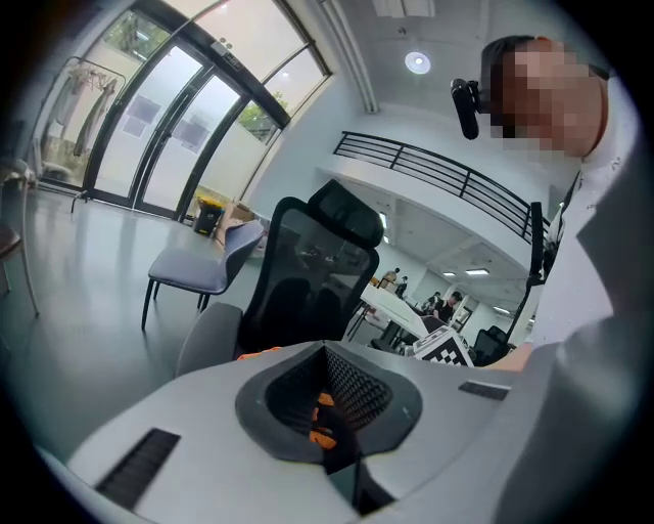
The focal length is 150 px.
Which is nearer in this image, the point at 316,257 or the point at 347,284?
the point at 316,257

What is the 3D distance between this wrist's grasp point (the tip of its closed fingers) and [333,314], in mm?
560

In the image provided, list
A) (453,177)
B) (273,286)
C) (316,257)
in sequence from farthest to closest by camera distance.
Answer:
(453,177) → (316,257) → (273,286)

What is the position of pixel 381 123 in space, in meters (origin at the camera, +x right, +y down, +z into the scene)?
(1.385, -3.412, 2.946)

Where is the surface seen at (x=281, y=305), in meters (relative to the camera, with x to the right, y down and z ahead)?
(-0.162, 0.163, 0.545)

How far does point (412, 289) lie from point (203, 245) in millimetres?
7142

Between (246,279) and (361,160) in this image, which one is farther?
(361,160)

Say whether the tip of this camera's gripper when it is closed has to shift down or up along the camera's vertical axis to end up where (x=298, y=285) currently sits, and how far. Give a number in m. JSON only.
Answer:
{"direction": "down", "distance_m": 0.035}

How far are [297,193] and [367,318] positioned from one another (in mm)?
3008

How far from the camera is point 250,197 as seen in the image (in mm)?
2540

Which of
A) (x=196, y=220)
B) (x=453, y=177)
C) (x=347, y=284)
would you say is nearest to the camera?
(x=347, y=284)

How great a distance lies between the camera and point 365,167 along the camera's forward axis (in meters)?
2.850

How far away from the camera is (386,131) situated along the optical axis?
288.1 centimetres

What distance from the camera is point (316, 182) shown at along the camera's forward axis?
359.3 centimetres

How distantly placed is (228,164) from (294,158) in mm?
1298

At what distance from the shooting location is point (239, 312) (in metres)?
0.308

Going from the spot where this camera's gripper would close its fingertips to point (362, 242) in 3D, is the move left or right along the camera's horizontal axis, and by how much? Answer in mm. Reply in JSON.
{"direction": "right", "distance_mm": 153}

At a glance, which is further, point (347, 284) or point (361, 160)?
point (361, 160)

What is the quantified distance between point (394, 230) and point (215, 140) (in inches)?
211.74

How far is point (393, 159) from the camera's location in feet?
9.103

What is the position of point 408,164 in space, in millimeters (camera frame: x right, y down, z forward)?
(1698, -1996, 2654)

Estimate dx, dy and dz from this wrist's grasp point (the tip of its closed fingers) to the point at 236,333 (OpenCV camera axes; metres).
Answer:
(-0.174, 0.081, 0.140)

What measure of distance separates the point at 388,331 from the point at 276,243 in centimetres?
84.6

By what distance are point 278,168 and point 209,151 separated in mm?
1253

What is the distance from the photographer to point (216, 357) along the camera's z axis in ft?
0.587

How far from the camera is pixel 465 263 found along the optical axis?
3.720 m

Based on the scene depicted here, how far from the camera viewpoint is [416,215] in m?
3.314
